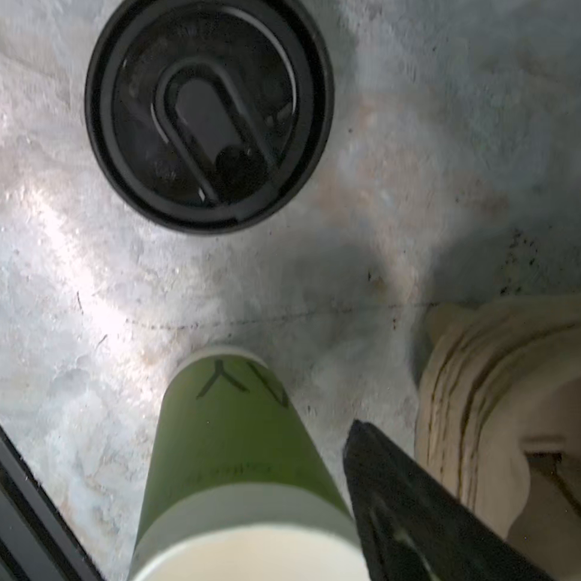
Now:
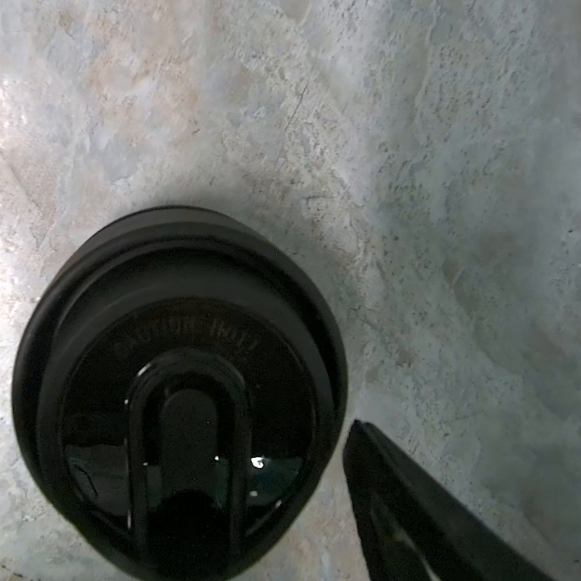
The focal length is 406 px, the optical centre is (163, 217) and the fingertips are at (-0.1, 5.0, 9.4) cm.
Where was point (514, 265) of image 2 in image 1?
out of view
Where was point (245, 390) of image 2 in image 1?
[221, 59]
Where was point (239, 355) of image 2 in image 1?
[206, 40]
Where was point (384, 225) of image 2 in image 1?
out of view
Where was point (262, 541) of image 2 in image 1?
[290, 147]
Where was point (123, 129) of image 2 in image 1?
out of view
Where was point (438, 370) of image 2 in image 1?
[405, 2]
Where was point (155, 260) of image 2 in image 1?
[124, 24]
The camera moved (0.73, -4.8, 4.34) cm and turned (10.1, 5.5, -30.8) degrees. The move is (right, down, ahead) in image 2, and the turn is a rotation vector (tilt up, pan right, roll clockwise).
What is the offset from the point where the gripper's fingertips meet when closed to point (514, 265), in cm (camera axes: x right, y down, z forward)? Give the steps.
Match in image 1: out of view, so can't triangulate
Estimated depth: about 14.8 cm
Right of the camera = (x - centre x) * depth / focal length = (514 - 163) * 14.8 / 406 = 12.8 cm
Down from the camera = (y - centre y) * depth / focal length = (265 - 217) * 14.8 / 406 = 1.7 cm
From the fingertips = (right, down, depth) - fingertips = (12.8, 1.7, 14.8) - (-0.1, 5.0, 9.4) = (12.9, -3.3, 5.4) cm
Between the fingers? no
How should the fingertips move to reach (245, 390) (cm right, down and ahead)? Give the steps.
Match in image 1: (221, 59)
Lens distortion: small, but non-square pixels can throw off triangulation
Estimated depth: about 9.7 cm
Right of the camera: about 1.9 cm
Down from the camera: about 3.9 cm
From the fingertips = (right, down, depth) - fingertips = (1.9, 3.9, 9.7) - (-0.1, 5.0, 9.4) = (2.0, -1.1, 0.3) cm
Between the fingers? maybe
